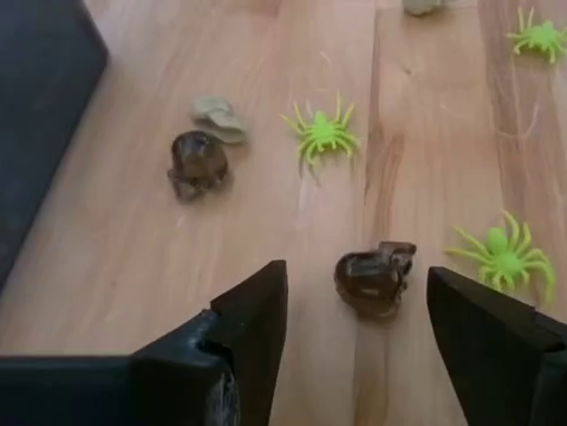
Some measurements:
Please determine whether the dark brown trinket at <375, 281> is closer to the camera than the spot at <310, 101>. Return a boolean. true
Distance of the spot at <469, 353> from the lens? Roughly is fine. approximately 3 inches
The spot at <142, 166> closer than the spot at <356, 408>? Return a boolean. false
distance from camera to the spot at <393, 104>? Roughly is fine. approximately 6 inches
Of the spot at <432, 305> and the spot at <475, 238>, which sits deeper in the scene? the spot at <475, 238>
